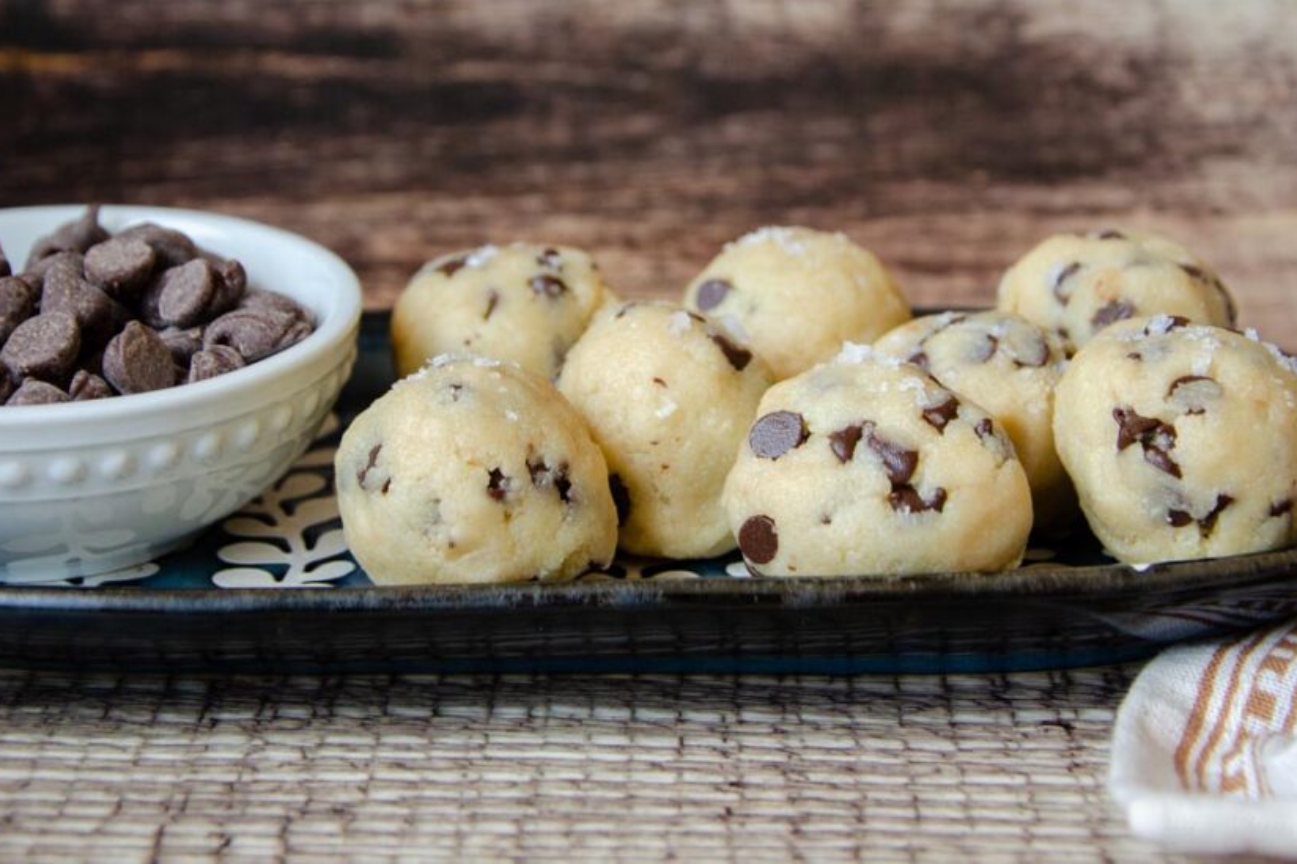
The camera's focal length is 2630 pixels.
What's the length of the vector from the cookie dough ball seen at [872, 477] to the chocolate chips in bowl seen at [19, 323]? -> ~5.1 inches
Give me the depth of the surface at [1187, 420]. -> ~14.3 inches
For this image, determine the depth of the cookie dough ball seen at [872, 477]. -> ~14.3 inches
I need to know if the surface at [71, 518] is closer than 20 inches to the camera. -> yes
